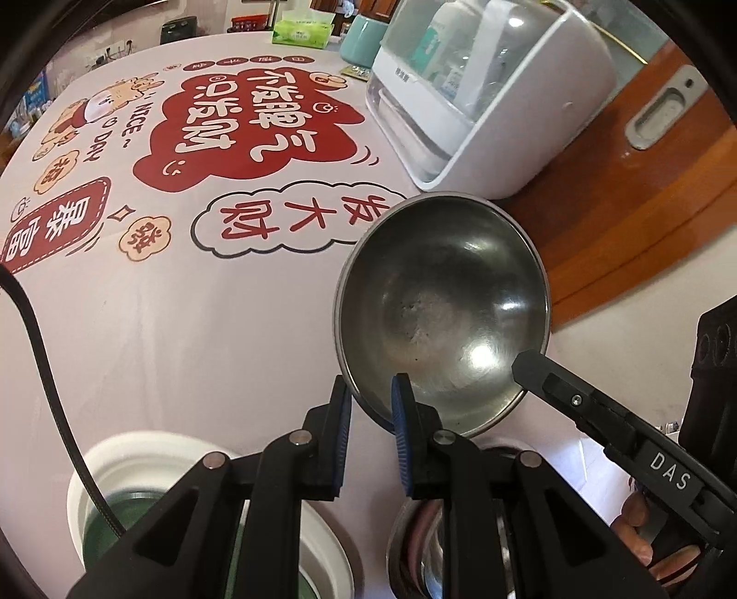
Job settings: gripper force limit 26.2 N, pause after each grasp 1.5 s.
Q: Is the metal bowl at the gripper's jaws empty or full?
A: Empty
Q: the white dish cabinet @ column 484, row 92 further from lens than the steel bowl @ column 441, row 314
Reply YES or NO.
A: YES.
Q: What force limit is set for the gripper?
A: 26.2 N
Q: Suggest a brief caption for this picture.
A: Gripper at a metal bowl above a table
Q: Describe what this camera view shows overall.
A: A black two-jaw gripper reaches over a table with a pale cover printed with red Chinese lettering and cartoons. A shiny metal bowl is at the jaws, with more round dishes below it. A white container with a clear front and a wooden panel are at the upper right, and part of a hand shows at the lower right.
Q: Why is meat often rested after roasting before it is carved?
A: So it keeps more of its juices
